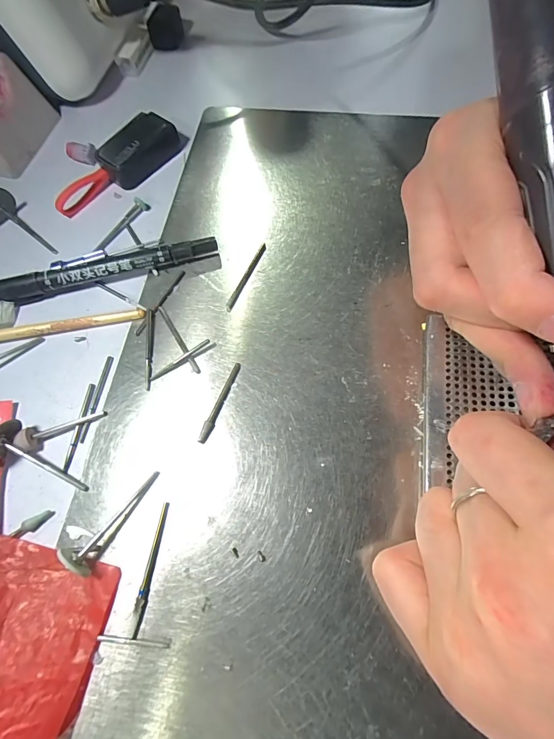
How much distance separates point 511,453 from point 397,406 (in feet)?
0.212

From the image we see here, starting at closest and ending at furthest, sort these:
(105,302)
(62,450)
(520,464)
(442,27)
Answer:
(520,464) → (62,450) → (105,302) → (442,27)

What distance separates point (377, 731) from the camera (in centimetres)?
12.6

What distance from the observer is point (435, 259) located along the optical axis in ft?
0.445

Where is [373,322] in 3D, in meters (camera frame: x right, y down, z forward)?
(0.049, -0.023, 0.184)

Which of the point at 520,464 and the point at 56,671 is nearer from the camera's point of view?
the point at 520,464

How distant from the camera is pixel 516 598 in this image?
0.089 metres

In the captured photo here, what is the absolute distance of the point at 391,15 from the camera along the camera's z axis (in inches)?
10.85

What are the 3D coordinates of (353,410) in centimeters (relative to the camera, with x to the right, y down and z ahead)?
(3.5, 1.9, 16.8)

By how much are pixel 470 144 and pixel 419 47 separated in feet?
0.713

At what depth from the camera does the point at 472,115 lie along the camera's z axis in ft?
0.419

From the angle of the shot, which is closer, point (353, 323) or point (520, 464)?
point (520, 464)

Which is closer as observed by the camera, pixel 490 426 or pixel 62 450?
pixel 490 426

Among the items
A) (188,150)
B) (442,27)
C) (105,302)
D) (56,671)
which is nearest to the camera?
(56,671)

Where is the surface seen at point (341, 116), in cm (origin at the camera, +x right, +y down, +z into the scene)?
(4.3, -16.7, 24.2)

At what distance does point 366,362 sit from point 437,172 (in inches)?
3.23

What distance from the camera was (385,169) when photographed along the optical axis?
0.731 feet

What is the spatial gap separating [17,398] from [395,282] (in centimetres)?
20.0

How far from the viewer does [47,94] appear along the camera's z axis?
0.809ft

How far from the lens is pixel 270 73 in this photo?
269mm

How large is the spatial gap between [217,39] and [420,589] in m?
0.376

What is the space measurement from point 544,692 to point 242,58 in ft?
1.219

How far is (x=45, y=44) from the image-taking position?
0.732 ft
